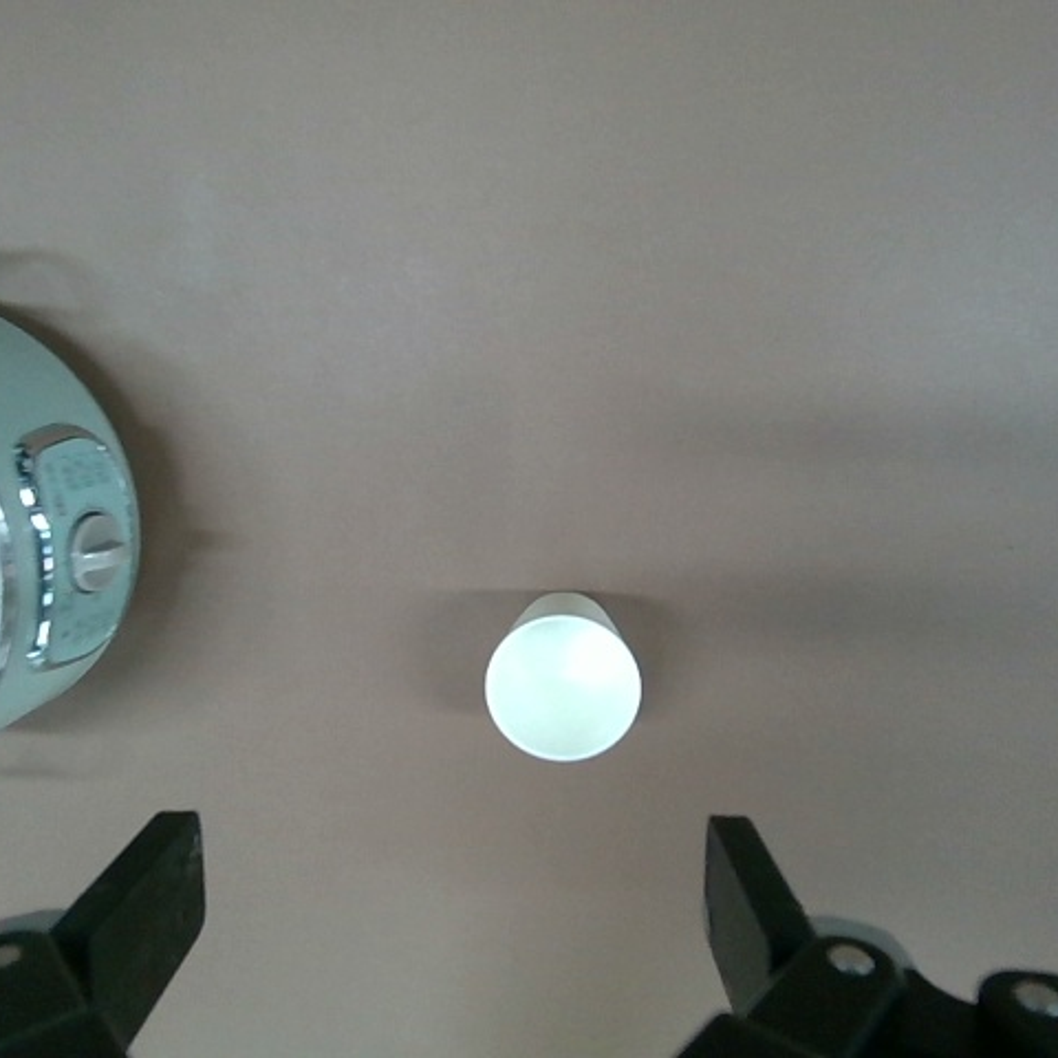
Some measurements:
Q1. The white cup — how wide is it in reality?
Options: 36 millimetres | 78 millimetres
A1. 78 millimetres

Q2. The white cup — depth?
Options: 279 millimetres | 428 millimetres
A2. 428 millimetres

